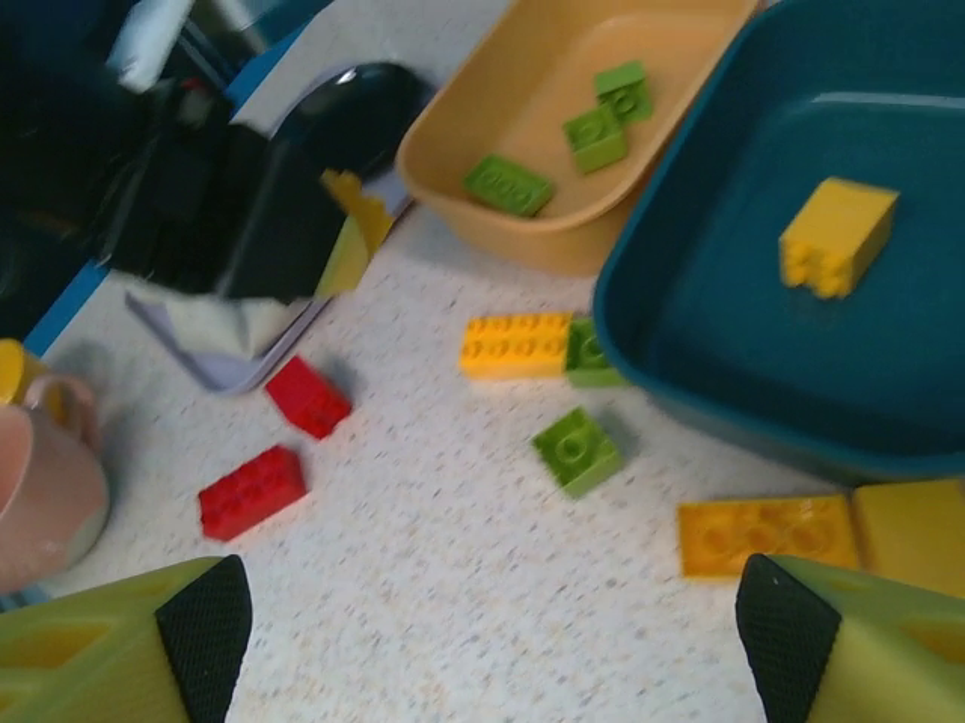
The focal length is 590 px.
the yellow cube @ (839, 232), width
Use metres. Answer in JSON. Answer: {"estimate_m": 0.041}
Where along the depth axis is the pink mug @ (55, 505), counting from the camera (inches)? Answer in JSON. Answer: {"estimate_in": 14.3}
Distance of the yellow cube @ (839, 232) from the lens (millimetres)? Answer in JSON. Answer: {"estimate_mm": 263}
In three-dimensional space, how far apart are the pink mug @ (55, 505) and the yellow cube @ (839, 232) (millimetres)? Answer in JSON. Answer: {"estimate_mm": 461}
